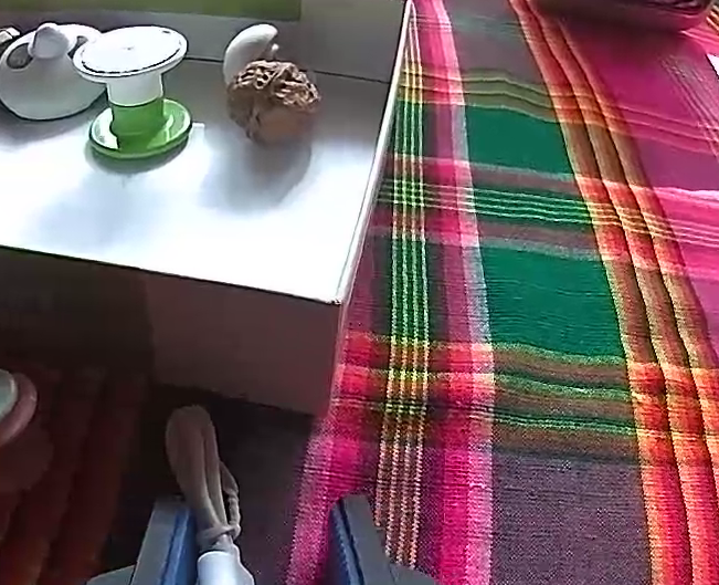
<question>Which has more distance from the camera: the point at column 186, row 91 or the point at column 179, row 372?</question>
<answer>point at column 186, row 91</answer>
<question>Depth of the point at column 296, row 455 from the viewer in cm? Roughly is fine.</question>
<answer>14</answer>
<question>Could you estimate how far the point at column 658, row 62 is from the camera in cm? Roughly is fine.</question>
<answer>30</answer>
<question>Judging from the image, how far is the point at column 179, row 372 from the point at column 296, row 455 in cm? Roughly is fine.</question>
<answer>3</answer>
